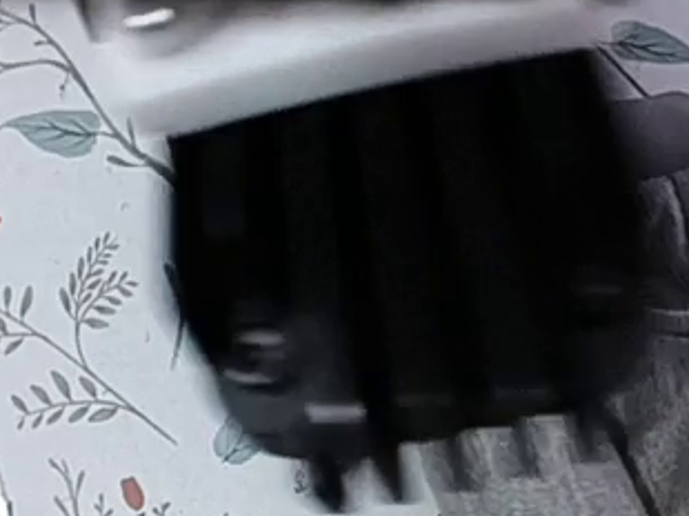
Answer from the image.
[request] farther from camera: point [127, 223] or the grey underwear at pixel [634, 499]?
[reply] point [127, 223]
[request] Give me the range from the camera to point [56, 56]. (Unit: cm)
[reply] about 21.6 cm
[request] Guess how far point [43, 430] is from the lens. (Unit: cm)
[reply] about 18.7 cm
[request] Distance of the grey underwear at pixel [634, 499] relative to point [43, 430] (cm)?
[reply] about 14.6 cm
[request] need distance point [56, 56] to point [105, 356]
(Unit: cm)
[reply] about 9.3 cm
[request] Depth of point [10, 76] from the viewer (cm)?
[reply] about 21.5 cm
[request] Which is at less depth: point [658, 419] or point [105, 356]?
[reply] point [658, 419]
